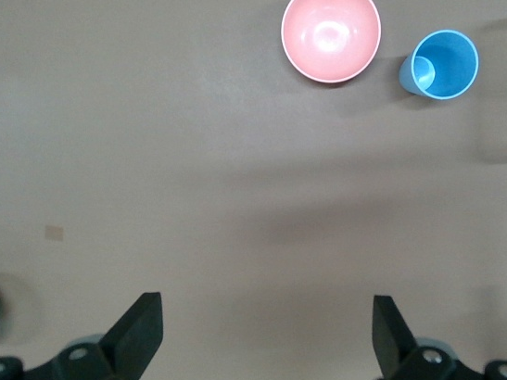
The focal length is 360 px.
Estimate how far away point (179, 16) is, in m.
0.539
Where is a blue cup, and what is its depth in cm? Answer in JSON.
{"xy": [441, 68], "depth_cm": 51.9}
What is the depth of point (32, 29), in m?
0.544
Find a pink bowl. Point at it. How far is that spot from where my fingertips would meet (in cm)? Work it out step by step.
Where the fingertips would meet: pixel (270, 302), depth ≈ 16.4 cm
Pink bowl: pixel (332, 21), depth ≈ 52.1 cm
Forward = object depth - fingertip depth = 52.1 - 16.4 = 35.7 cm
Right of the fingertips ≈ 6.6 cm
Down from the fingertips ≈ -27.9 cm
Distance = √(forward² + right² + down²) = √(35.7² + 6.6² + (-27.9)²) = 45.8 cm
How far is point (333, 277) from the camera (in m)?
0.594
